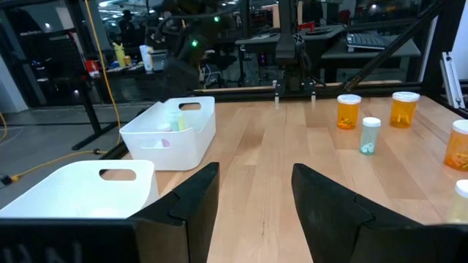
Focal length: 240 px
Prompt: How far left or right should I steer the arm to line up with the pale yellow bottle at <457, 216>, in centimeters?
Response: From here, 24.7 cm to the right.

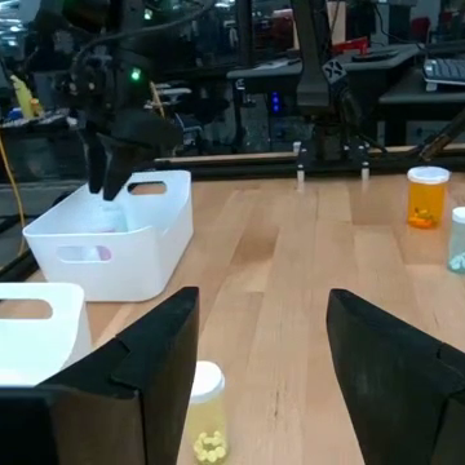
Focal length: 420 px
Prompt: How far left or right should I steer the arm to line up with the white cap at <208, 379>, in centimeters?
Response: From here, 2.2 cm to the left.

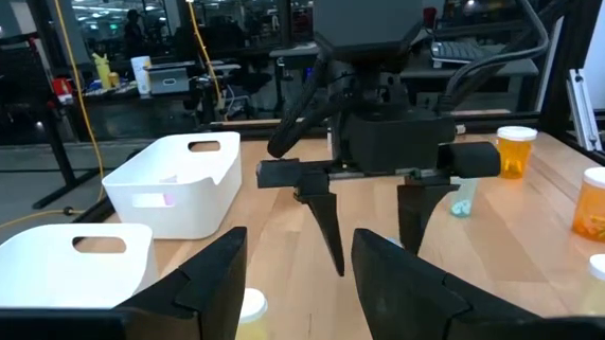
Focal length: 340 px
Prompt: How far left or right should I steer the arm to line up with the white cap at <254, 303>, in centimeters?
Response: From here, 2.2 cm to the left.

